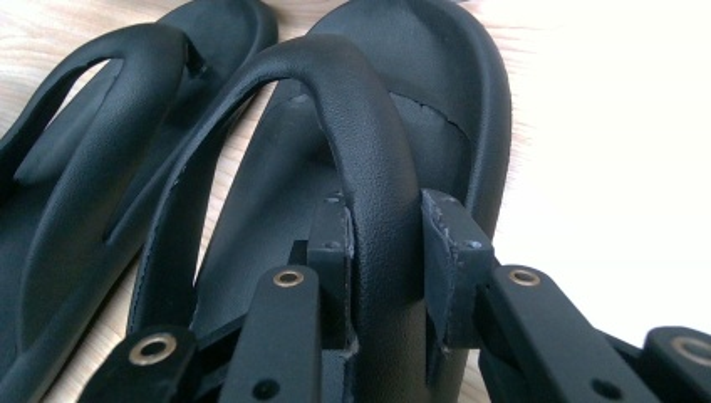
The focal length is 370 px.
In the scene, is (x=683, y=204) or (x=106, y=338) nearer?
(x=683, y=204)

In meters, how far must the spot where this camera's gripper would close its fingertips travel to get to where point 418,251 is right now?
0.026

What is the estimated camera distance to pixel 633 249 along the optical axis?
13.3 cm

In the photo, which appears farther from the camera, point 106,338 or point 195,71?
point 195,71

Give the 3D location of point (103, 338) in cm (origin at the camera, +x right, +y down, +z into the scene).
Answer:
(-12.9, 7.0, 18.5)

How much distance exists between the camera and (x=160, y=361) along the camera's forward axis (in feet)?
0.175

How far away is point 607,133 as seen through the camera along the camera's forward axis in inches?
5.92

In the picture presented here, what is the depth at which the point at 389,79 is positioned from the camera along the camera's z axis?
16.8cm

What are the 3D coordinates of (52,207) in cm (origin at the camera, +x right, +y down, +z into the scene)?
(-12.7, 0.3, 15.2)

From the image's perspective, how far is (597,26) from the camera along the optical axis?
0.169m

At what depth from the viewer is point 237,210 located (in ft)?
0.559

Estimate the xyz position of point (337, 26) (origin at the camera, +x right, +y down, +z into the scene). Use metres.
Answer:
(-0.009, -0.095, 0.196)

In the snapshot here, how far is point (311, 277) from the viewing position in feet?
0.226

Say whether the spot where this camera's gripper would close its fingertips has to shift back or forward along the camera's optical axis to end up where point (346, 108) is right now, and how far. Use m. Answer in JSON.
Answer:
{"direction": "back", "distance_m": 0.021}

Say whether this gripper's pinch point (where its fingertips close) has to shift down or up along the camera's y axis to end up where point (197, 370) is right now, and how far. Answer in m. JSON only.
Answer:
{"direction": "down", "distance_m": 0.020}

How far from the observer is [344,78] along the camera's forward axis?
3.76 inches

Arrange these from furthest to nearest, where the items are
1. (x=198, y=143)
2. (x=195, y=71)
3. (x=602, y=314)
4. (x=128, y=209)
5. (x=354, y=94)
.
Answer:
(x=195, y=71) → (x=128, y=209) → (x=198, y=143) → (x=602, y=314) → (x=354, y=94)

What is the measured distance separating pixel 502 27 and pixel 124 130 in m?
0.186

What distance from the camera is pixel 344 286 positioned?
7.4cm

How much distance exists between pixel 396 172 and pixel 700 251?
0.395 ft

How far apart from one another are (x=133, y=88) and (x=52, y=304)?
4.10 inches

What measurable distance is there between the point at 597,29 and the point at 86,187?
24.1 cm

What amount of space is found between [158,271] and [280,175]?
65mm

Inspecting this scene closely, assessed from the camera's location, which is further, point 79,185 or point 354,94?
point 79,185

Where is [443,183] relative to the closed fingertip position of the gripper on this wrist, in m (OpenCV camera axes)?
(0.024, -0.013, 0.021)

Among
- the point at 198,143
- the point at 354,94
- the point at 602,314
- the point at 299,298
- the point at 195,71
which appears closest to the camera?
the point at 299,298

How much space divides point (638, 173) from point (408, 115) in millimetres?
93
